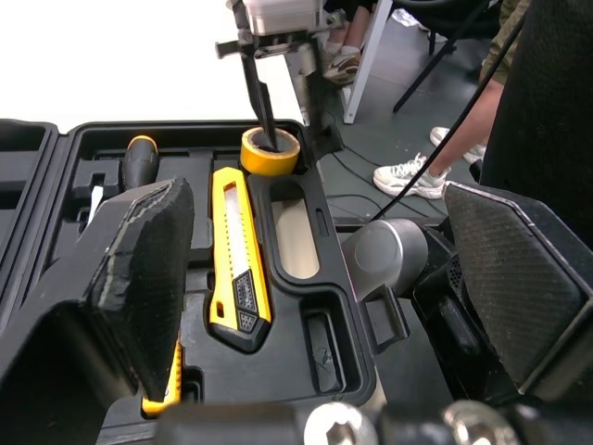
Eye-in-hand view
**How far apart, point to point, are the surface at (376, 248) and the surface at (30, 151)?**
approx. 35.4 centimeters

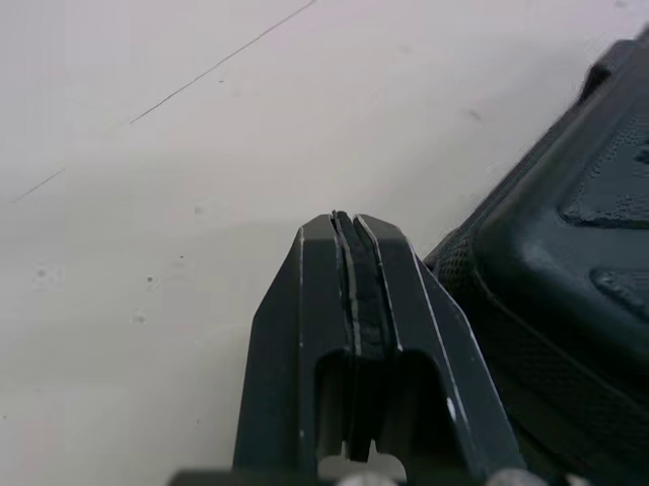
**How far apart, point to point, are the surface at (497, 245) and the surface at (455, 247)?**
approx. 1.1 centimeters

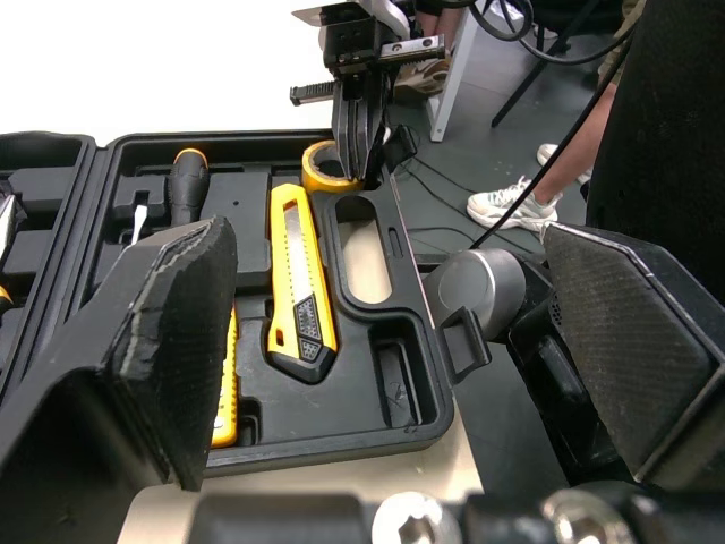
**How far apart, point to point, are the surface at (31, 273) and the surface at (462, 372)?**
approx. 23.5 centimeters

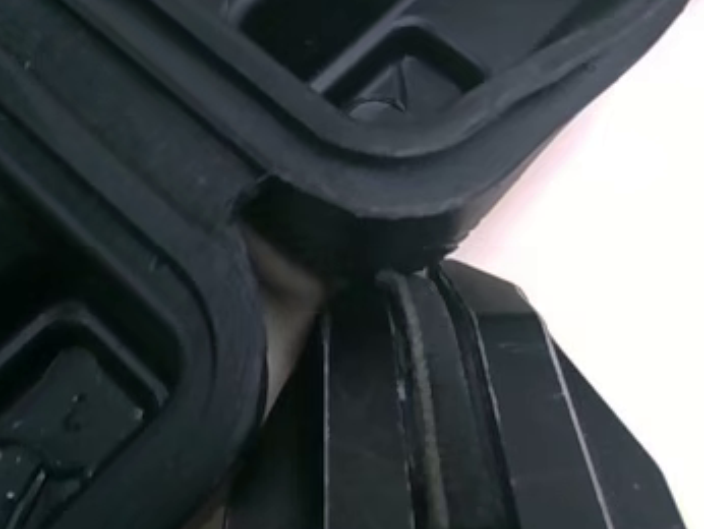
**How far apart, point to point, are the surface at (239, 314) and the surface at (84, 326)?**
approx. 2.3 centimeters

